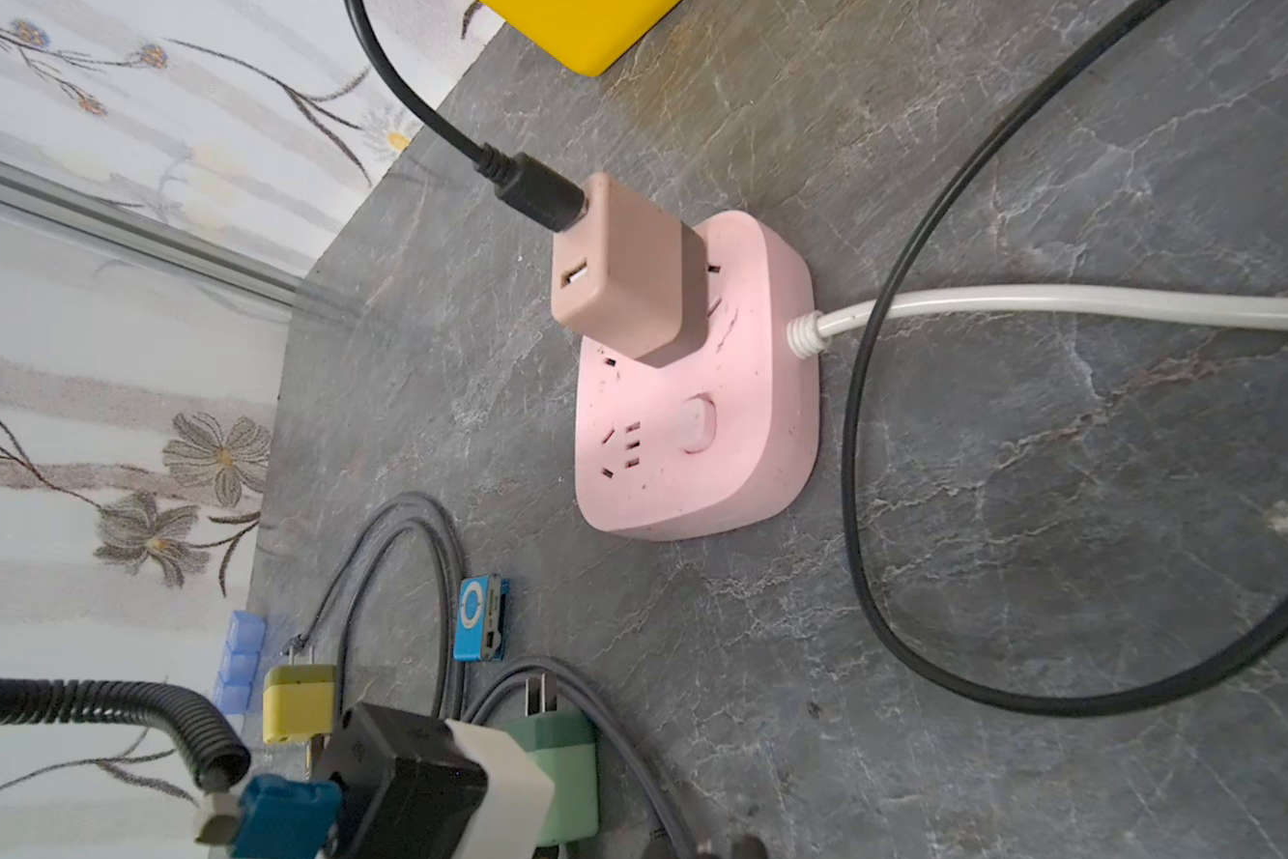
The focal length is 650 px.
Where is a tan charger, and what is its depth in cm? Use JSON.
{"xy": [625, 274], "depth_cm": 19.1}
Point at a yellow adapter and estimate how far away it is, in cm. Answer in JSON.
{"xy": [300, 700], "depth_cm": 45.1}
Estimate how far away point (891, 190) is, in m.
0.210
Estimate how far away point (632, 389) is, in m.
0.238
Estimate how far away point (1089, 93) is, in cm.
17.1
